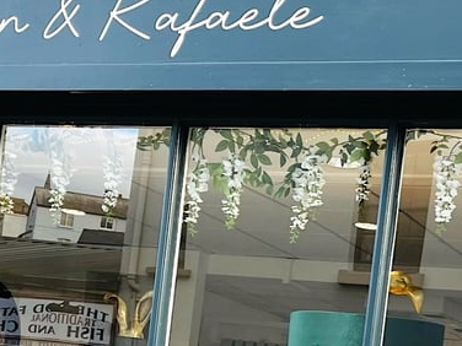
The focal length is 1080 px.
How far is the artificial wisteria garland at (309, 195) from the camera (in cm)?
420.3
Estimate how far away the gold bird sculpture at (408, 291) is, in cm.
397.9
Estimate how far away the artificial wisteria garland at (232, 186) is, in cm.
428.1
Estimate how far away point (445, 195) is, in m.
3.965
